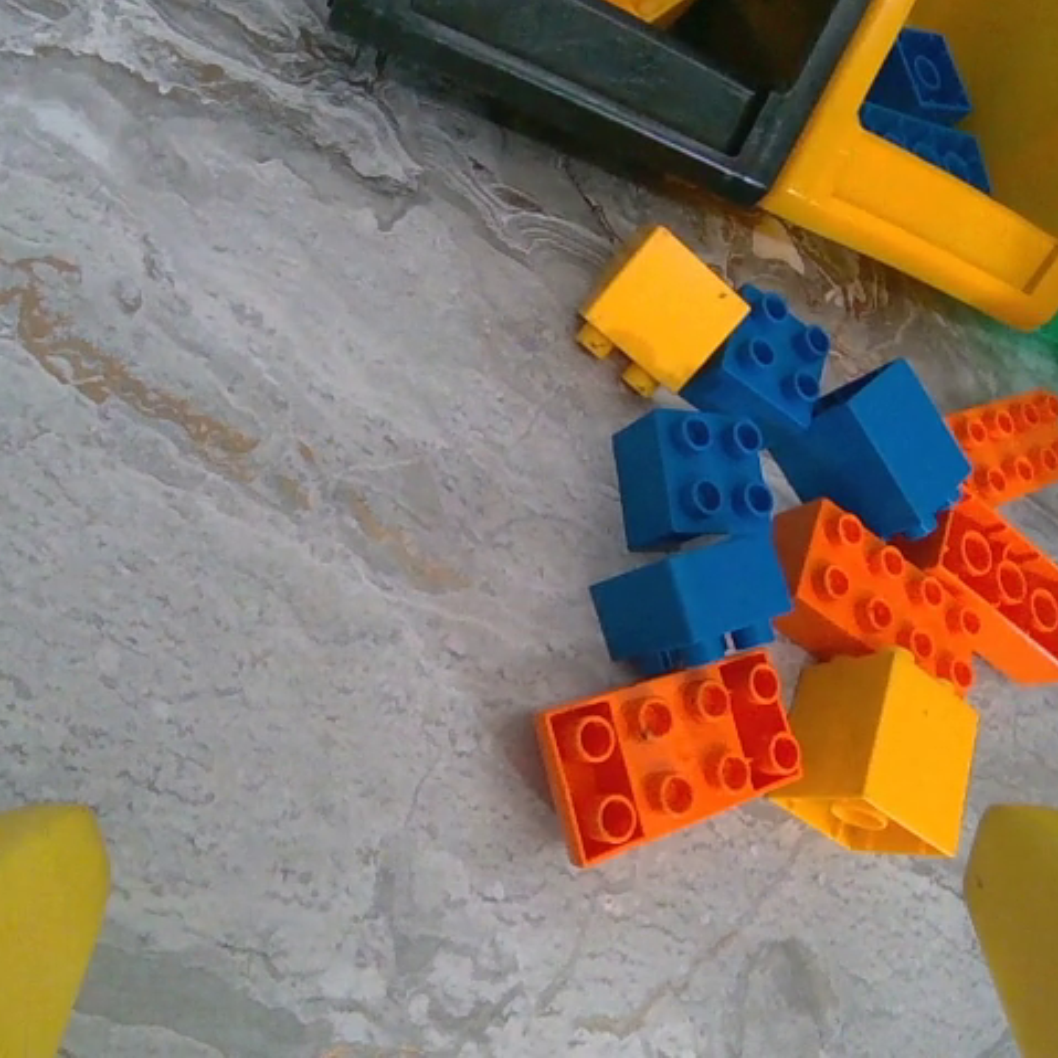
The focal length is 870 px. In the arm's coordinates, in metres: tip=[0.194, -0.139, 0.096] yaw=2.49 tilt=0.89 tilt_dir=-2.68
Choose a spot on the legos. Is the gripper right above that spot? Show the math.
Legos: at (811, 595)
Spot straight below the gripper: (319, 838)
Error right in the image ≈ 0.116 m
Error up in the image ≈ 0.058 m
Image right, in the arm's axes = (cos(yaw), sin(yaw)) = (cos(2.49), sin(2.49)) = (-0.795, 0.606)
Image up, in the arm's axes = (-sin(yaw), cos(yaw)) = (-0.606, -0.795)
Move = error right × image right + error up × image up = 0.116 × (-0.795, 0.606) + 0.058 × (-0.606, -0.795) = (-0.127, 0.024) m
Goal = tip + move = (0.194, -0.139) + (-0.127, 0.024) = (0.067, -0.115) m
Distance to move = √((-0.127)² + 0.024²) = 0.129 m
Lined up (within 0.02 m)? 0.129 ≥ 0.02, so no
